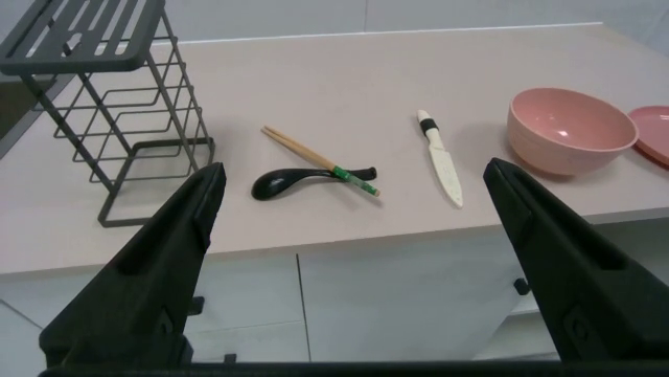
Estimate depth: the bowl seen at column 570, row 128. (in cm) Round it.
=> 50 cm from the camera.
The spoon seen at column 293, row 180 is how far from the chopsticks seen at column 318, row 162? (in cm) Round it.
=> Around 5 cm.
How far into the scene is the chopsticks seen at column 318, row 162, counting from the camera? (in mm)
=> 466 mm or so.
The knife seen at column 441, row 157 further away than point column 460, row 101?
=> No.
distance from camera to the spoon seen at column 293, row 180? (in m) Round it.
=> 0.43 m, roughly.
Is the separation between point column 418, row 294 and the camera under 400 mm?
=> No.
